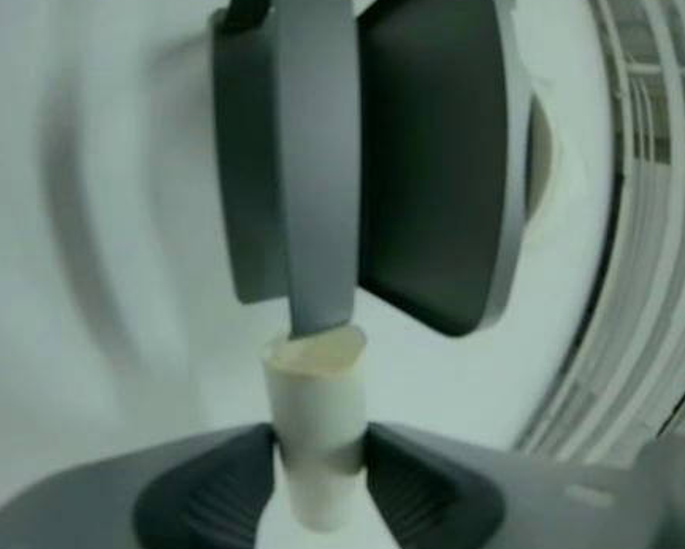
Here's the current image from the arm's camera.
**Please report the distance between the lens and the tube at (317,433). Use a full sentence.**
The distance between the lens and the tube at (317,433) is 7 centimeters.

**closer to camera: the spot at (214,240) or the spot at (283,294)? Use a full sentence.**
Looking at the spot at (214,240) and the spot at (283,294), the camera sits closer to the spot at (214,240).

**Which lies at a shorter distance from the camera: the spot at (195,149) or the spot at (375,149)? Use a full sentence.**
Checking the spot at (195,149) against the spot at (375,149), the one with less depth is the spot at (195,149).

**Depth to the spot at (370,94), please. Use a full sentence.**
The estimated depth of the spot at (370,94) from the camera is 12 centimeters.

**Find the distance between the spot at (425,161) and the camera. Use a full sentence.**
The camera sees the spot at (425,161) at a depth of 10 centimeters.

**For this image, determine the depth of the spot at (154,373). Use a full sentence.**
From the viewpoint of this photo, the spot at (154,373) is 11 centimeters away.

